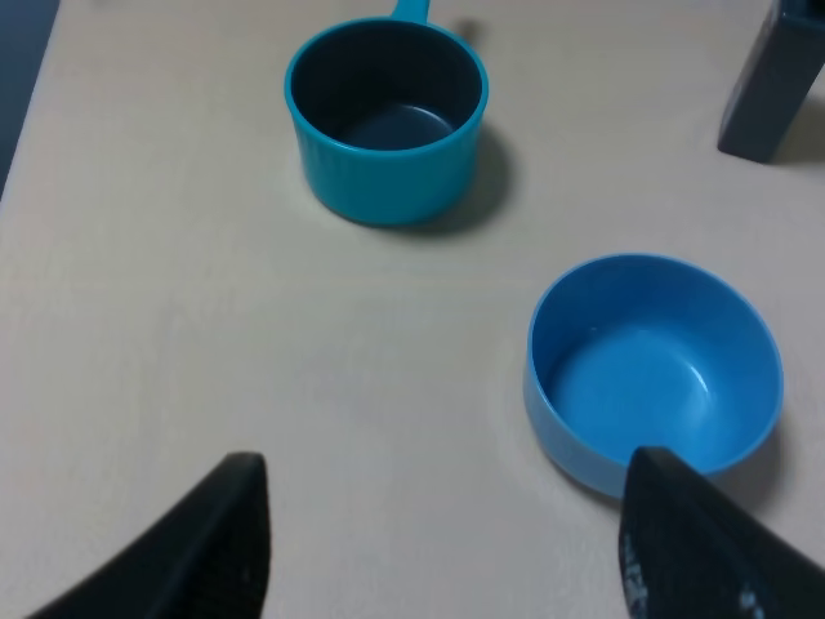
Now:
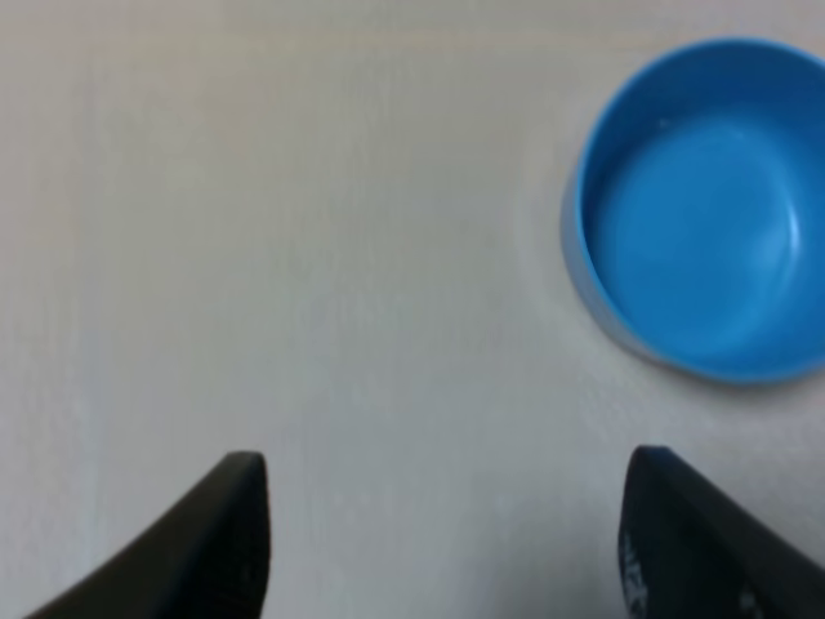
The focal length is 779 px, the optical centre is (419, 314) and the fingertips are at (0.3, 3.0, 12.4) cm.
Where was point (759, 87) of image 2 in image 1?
[656, 293]
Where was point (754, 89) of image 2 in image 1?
[654, 296]
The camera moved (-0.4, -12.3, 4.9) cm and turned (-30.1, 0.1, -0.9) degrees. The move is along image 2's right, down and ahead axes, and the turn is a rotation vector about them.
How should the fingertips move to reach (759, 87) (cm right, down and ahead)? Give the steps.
Match in image 1: (656, 293)
Lens distortion: small
Without the rotation = (656, 293) rotated by (30.1, -0.1, 0.9) degrees = (699, -161)
Shift in y = -161 - 87 = -248 px
Pixels from centre = -161 - 314 = -475 px
Depth = (focal length * move down - pixels from centre * move ahead) / shift = (779 * (-12.3) - (-475) * 4.9) / (-248) = (-9581.7 - (-2327.5)) / (-248) = -7254.2 / (-248) = 29.3 cm
Right of the camera ≈ 12.6 cm
Down from the camera ≈ -8.4 cm
From the fingertips = (right, down, depth) - fingertips = (12.6, -8.4, 29.3) - (0.3, 3.0, 12.4) = (12.3, -11.4, 16.9) cm
Would closing now pinch that exact spot? no
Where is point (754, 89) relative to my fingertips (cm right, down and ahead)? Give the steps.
Match in image 1: (654, 296)
Lens distortion: small
Without the rotation = (654, 296) rotated by (30.1, -0.1, 0.9) degrees = (696, -157)
Shift in y = -157 - 89 = -246 px
Pixels from centre = -157 - 314 = -471 px
Depth = (focal length * move down - pixels from centre * move ahead) / shift = (779 * (-12.3) - (-471) * 4.9) / (-246) = (-9581.7 - (-2307.9)) / (-246) = -7273.8 / (-246) = 29.6 cm
Right of the camera ≈ 12.6 cm
Down from the camera ≈ -8.4 cm
From the fingertips = (right, down, depth) - fingertips = (12.6, -8.4, 29.6) - (0.3, 3.0, 12.4) = (12.3, -11.4, 17.2) cm
Would closing now pinch that exact spot? no
